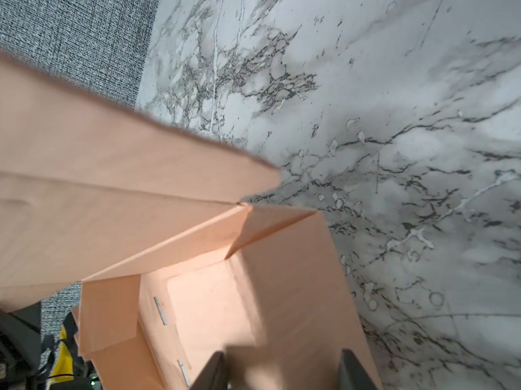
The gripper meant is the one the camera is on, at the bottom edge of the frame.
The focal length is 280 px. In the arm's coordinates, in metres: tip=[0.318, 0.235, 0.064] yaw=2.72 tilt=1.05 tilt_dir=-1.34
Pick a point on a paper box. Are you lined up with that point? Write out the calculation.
Paper box: pixel (50, 191)
Going straight down, the gripper lands at: (286, 369)
Offset right in the image ≈ 0.012 m (measured parallel to the ground, though from here the point appears left of the landing spot)
Offset up in the image ≈ 0.038 m
Image right, in the arm's axes = (cos(yaw), sin(yaw)) = (cos(2.72), sin(2.72)) = (-0.912, 0.409)
Image up, in the arm's axes = (-sin(yaw), cos(yaw)) = (-0.409, -0.912)
Move = offset right × image right + offset up × image up = 0.012 × (-0.912, 0.409) + 0.038 × (-0.409, -0.912) = (-0.026, -0.030) m
Target = tip + move = (0.318, 0.235) + (-0.026, -0.030) = (0.292, 0.205) m
Distance to move = √((-0.026)² + (-0.030)²) = 0.040 m
Lined up (within 0.02 m)? 0.040 ≥ 0.02, so no
